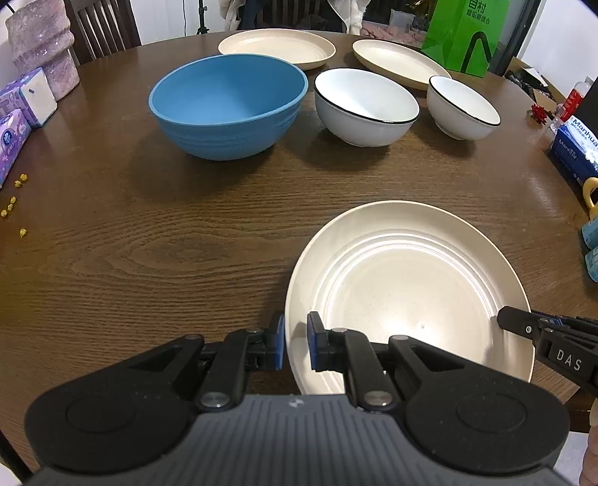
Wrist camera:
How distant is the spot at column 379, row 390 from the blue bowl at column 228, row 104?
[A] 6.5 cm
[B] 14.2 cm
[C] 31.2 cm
[C] 31.2 cm
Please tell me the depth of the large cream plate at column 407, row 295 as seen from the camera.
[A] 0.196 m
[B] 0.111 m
[A] 0.196 m
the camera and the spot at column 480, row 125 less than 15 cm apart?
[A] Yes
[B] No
[B] No
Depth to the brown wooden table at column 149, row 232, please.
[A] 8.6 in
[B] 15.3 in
[A] 8.6 in
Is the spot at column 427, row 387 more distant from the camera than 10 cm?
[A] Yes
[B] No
[B] No
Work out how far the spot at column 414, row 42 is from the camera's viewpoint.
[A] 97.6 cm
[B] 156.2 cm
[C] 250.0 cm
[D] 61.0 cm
[C] 250.0 cm
